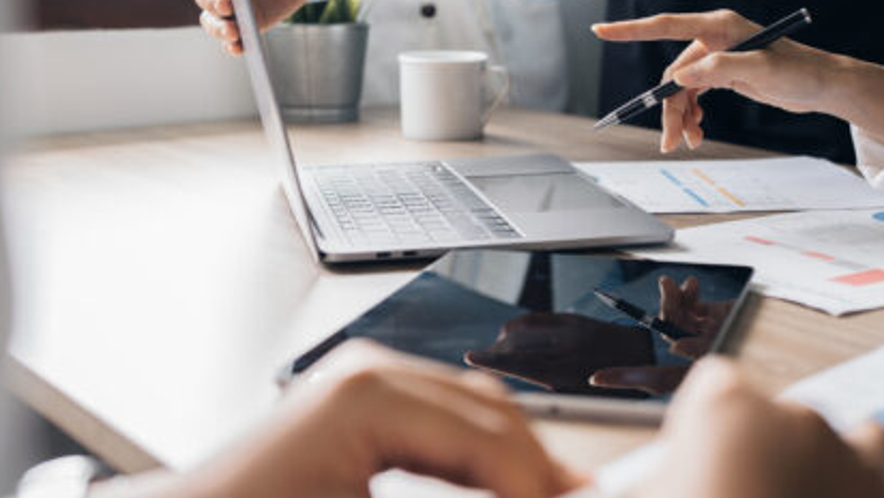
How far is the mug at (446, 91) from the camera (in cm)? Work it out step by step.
Opposite edges: (398, 94), (506, 94)
True size: about 10.0 cm
Size in the image = 506 - 398 = 108 px
Focal length: about 1410 px
Distance = focal length * true size / size in the image = 1410 * 10.0 / 108 = 130.6 cm
